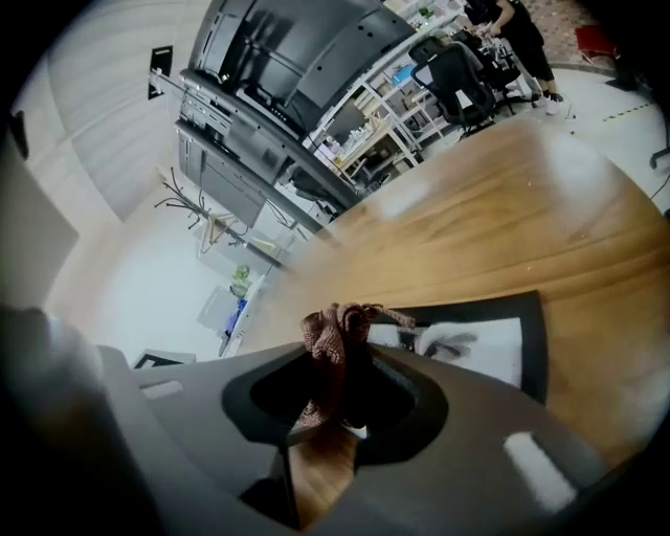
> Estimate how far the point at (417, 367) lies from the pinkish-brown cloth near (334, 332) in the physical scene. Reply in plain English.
About 0.048 m apart.
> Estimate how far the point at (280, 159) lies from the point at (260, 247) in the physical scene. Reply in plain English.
About 0.689 m apart.
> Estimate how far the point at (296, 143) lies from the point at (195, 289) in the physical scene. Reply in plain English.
About 2.239 m apart.
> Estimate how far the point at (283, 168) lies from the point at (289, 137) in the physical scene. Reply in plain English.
About 0.185 m apart.
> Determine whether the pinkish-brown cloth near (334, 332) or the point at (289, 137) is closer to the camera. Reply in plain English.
The pinkish-brown cloth near (334, 332) is the nearer one.
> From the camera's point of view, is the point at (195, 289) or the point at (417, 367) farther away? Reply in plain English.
The point at (195, 289) is the more distant one.
